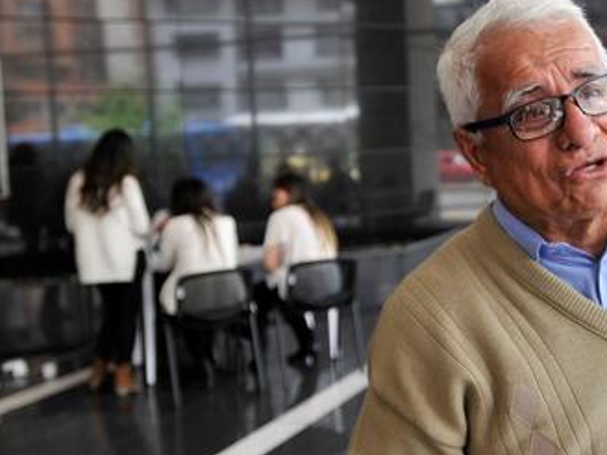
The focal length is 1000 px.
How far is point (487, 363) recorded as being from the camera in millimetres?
1201

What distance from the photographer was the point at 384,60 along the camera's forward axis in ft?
36.0

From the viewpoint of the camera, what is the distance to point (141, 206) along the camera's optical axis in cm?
662

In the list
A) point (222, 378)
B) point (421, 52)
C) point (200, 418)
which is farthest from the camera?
point (421, 52)

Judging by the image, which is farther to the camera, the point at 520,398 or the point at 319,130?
the point at 319,130

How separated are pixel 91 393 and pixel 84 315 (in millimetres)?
1326

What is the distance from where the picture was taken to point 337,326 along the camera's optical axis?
742 cm

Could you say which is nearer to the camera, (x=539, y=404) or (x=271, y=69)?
(x=539, y=404)

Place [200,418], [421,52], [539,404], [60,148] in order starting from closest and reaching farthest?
[539,404]
[200,418]
[60,148]
[421,52]

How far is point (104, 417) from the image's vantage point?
237 inches

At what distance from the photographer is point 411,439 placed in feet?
3.99

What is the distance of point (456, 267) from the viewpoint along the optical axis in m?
1.28

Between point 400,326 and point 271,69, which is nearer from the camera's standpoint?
point 400,326

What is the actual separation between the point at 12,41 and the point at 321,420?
16.7ft

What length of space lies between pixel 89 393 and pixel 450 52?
225 inches

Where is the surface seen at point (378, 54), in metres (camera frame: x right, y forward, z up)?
(0.83, 10.99, 1.90)

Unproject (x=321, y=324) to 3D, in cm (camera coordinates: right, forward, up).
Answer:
(15, 824, -80)

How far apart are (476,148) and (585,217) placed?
18 cm

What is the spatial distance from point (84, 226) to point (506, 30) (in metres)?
5.49

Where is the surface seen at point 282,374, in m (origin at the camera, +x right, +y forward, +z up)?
(-0.13, 6.85, -1.00)

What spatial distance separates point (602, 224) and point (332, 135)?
9.59 meters

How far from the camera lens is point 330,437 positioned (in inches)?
209

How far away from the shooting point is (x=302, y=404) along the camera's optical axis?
603 centimetres
